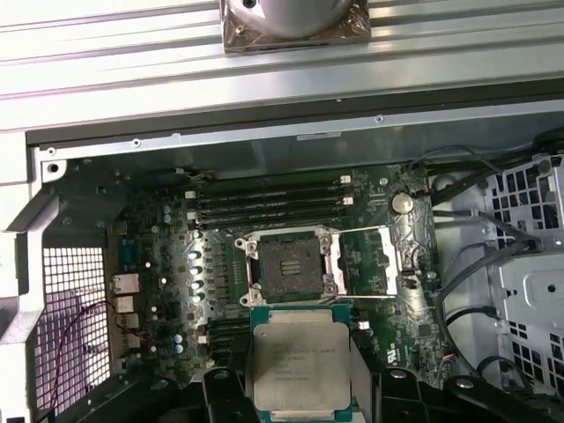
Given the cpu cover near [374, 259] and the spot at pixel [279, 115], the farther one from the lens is the cpu cover near [374, 259].
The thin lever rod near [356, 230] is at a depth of 34 cm.
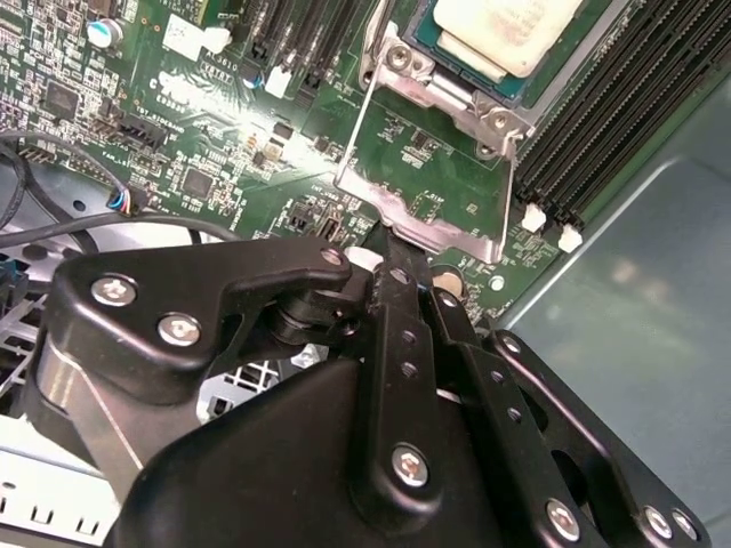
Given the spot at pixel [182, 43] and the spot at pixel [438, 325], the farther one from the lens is the spot at pixel [182, 43].
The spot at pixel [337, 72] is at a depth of 17 cm.
